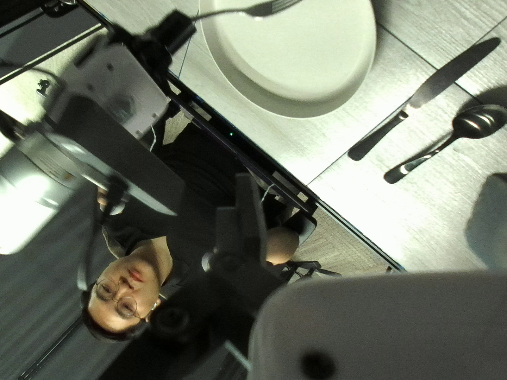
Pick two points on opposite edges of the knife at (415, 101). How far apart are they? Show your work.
Real span ≈ 22.8 cm
Opposite edges: (349, 156), (492, 38)
Apparent span = sqrt((492 - 349)^2 + (156 - 38)^2) = 185 px
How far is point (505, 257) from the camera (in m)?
0.133
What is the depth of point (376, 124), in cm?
50.6
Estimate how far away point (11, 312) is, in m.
1.085
